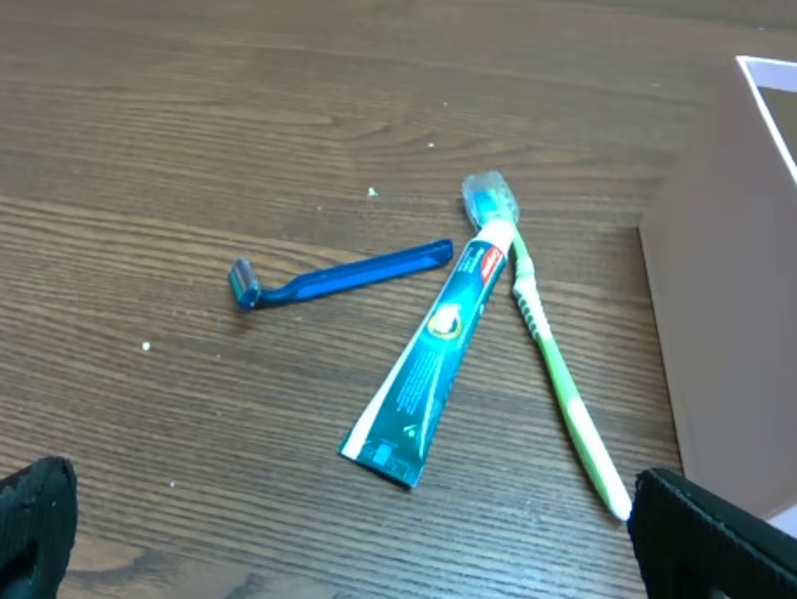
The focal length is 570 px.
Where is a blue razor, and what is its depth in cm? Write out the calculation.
Position in the image: (343, 277)
Endpoints: (232, 285), (442, 266)
Apparent size = √((442 - 232)² + (285 - 266)²) = 211 px
Actual size ≈ 10.7 cm
Distance = focal length × actual size / apparent size = 570 × 10.7 / 211 = 28.9 cm
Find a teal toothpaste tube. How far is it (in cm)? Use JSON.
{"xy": [388, 439], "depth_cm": 22.4}
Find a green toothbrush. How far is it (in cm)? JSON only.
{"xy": [489, 199], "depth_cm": 31.1}
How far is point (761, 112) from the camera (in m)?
0.219
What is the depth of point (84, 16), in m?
0.461
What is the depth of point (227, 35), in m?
0.451
